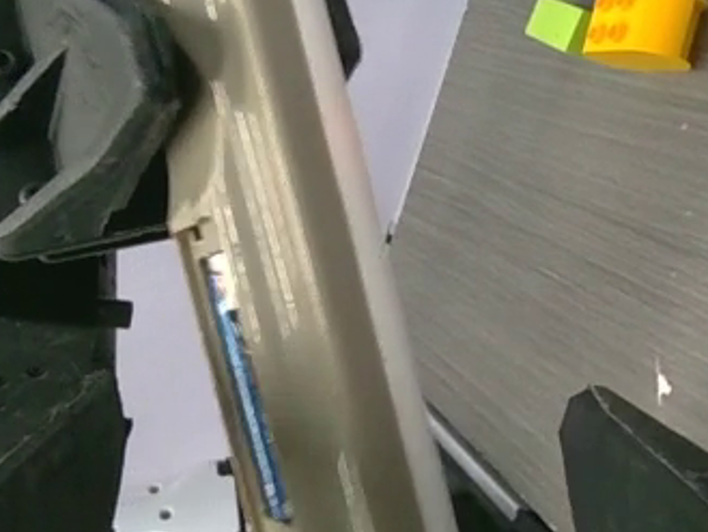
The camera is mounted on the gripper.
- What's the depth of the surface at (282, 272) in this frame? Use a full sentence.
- The surface at (282, 272) sits 13.2 centimeters from the camera.
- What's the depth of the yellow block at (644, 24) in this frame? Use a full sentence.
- The yellow block at (644, 24) sits 44.4 centimeters from the camera.
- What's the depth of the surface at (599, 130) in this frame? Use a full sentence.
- The surface at (599, 130) sits 51.8 centimeters from the camera.
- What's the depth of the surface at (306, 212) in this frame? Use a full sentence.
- The surface at (306, 212) sits 12.9 centimeters from the camera.
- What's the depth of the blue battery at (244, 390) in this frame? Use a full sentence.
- The blue battery at (244, 390) sits 14.6 centimeters from the camera.
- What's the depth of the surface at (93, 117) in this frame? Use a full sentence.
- The surface at (93, 117) sits 15.5 centimeters from the camera.
